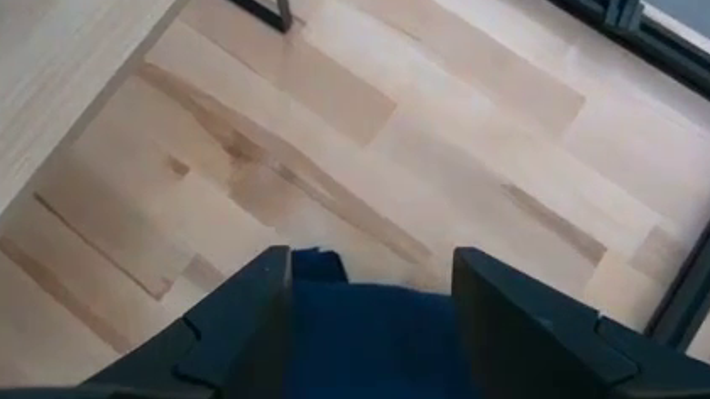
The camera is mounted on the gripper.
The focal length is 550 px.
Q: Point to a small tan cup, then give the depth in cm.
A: no small tan cup visible
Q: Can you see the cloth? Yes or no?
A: yes
